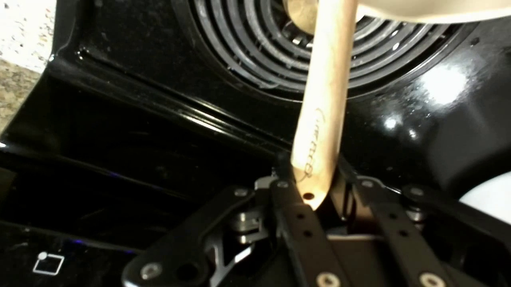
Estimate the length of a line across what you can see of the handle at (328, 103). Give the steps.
Actual size ~ 2.2 cm
Endpoints: (303, 99), (345, 106)
Size in pixels = sqrt((345 - 303)**2 + (106 - 99)**2) = 43 px
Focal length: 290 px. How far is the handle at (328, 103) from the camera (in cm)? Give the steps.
Distance = focal length * actual size / size in pixels = 290 * 2.2 / 43 = 14.8 cm
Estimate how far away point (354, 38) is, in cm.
22.5
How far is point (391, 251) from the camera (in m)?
0.083
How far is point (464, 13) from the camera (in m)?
0.149
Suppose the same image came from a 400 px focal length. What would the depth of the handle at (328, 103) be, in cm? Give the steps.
Distance = focal length * actual size / size in pixels = 400 * 2.2 / 43 = 20.5 cm
